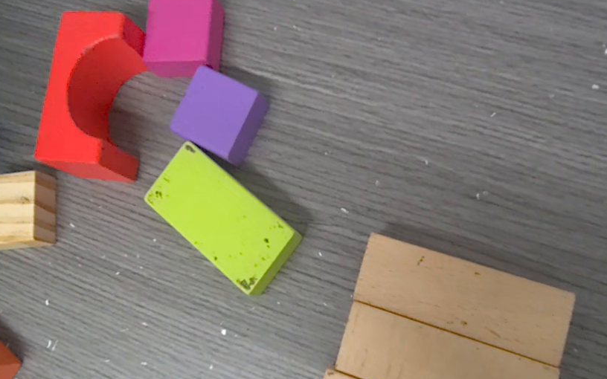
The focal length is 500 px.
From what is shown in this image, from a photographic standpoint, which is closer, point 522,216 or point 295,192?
point 522,216

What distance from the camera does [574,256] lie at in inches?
7.12

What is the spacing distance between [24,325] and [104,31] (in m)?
0.125

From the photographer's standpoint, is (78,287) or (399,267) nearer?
(399,267)

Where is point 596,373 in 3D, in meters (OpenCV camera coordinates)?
(0.106, 0.063, 0.170)

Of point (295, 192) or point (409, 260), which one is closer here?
point (409, 260)

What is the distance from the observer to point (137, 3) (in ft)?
0.818

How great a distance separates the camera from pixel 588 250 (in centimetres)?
18.0

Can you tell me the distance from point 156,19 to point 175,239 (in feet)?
0.294

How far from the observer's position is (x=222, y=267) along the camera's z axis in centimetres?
19.6

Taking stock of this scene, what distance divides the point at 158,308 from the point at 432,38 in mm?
158

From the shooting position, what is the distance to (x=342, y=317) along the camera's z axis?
0.196m

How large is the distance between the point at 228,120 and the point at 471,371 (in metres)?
0.130

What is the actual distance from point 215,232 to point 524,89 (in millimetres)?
134

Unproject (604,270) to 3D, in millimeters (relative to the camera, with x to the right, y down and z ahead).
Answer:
(112, 29, 177)

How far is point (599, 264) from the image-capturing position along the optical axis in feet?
0.585

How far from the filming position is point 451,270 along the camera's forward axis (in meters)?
0.177

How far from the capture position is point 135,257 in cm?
22.2

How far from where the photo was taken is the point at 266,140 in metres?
0.219

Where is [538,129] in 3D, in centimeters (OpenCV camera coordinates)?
(9.3, -2.2, 19.4)

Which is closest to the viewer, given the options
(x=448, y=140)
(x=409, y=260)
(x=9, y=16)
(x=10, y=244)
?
(x=409, y=260)

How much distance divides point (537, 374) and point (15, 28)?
277 millimetres

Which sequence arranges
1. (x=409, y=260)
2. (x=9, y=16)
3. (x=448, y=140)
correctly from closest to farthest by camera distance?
(x=409, y=260) → (x=448, y=140) → (x=9, y=16)
